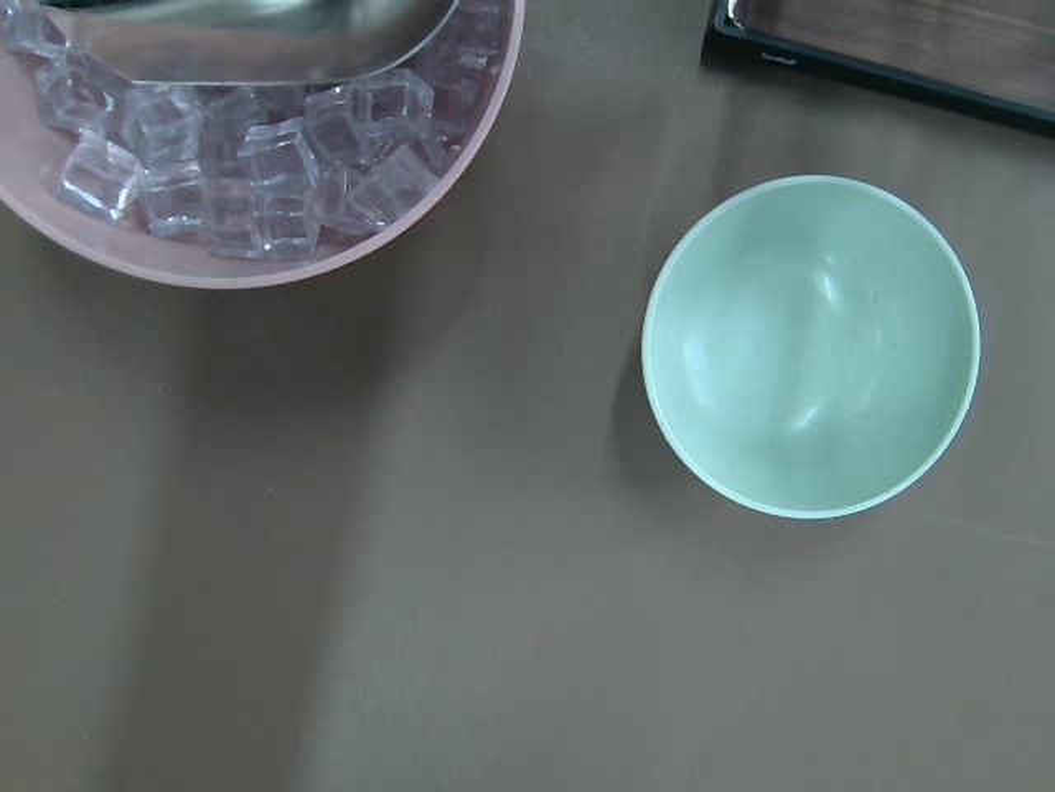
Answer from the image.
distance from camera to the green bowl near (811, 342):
35.1 cm
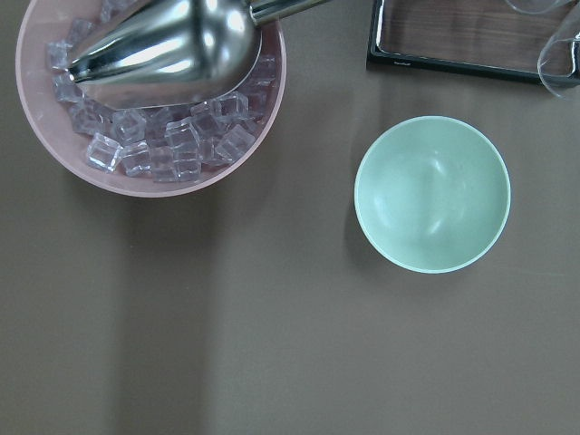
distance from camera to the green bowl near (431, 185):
40.8 cm
